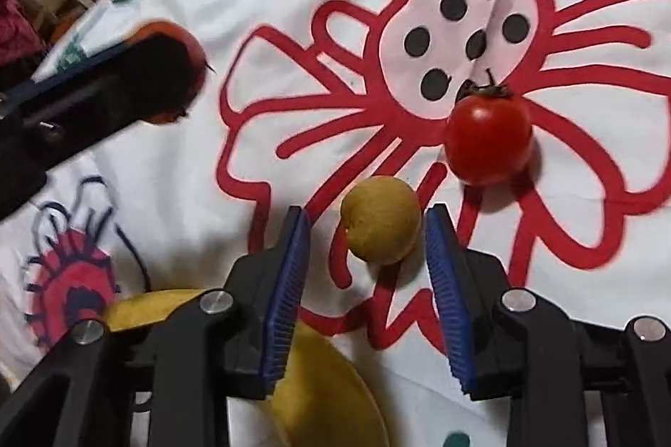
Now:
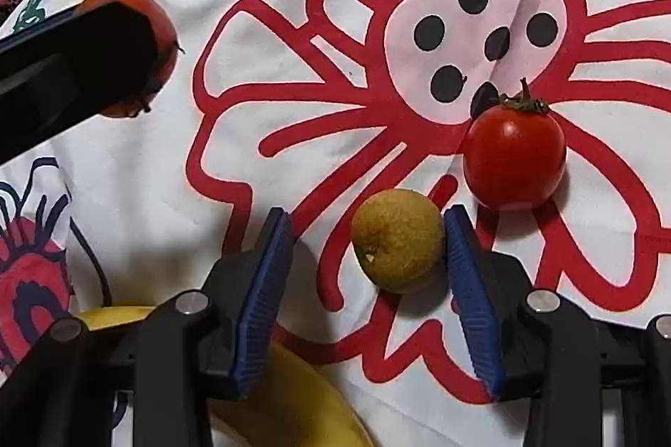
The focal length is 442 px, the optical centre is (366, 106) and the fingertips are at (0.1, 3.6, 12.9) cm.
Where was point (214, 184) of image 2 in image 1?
[239, 185]
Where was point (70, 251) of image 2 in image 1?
[115, 253]
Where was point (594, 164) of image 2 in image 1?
[563, 141]
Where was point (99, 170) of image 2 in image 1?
[141, 180]
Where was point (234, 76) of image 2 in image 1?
[253, 93]
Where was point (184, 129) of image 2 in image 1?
[212, 140]
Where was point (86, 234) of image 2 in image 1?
[130, 235]
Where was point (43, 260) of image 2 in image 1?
[91, 266]
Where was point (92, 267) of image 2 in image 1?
[135, 264]
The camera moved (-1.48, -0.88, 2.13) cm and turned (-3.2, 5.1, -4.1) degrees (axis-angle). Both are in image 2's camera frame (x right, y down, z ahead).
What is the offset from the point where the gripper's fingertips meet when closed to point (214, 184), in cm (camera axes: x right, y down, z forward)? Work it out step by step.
Match in image 1: (239, 185)
Lens distortion: small
Corrected for the turn = (239, 185) rotated by (3.2, -5.1, 4.1) degrees = (192, 151)
Shift in y = 151 - 184 = -33 px
Pixels from centre = 151 - 106 = 45 px
Depth = (focal length * move down - pixels from centre * move ahead) / shift = (442 * (-0.88) - 45 * 2.13) / (-33) = (-388.96 - 95.85) / (-33) = -484.81 / (-33) = 14.7 cm
Right of the camera: about -5.3 cm
Down from the camera: about 2.8 cm
Offset = (right, down, depth) - fingertips = (-5.3, 2.8, 14.7) - (0.1, 3.6, 12.9) = (-5.4, -0.8, 1.8) cm
Between the fingers? no
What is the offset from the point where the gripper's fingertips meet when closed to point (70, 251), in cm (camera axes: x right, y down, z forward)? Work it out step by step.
Match in image 1: (115, 253)
Lens distortion: too large to triangulate
Depth by eye: about 13.1 cm
Right of the camera: about -11.1 cm
Down from the camera: about 5.4 cm
Offset = (right, down, depth) - fingertips = (-11.1, 5.4, 13.1) - (0.1, 3.6, 12.9) = (-11.2, 1.8, 0.2) cm
Between the fingers? no
